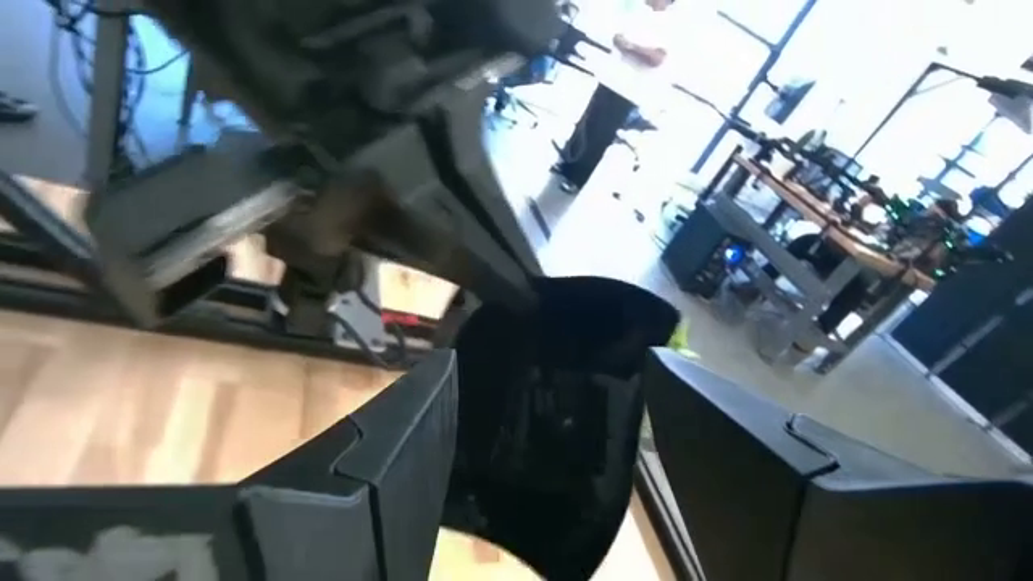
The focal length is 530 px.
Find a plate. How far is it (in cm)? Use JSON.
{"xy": [549, 470], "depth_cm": 17.4}
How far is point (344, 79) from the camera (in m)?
0.159
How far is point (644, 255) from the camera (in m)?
3.713
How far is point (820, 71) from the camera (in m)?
4.149
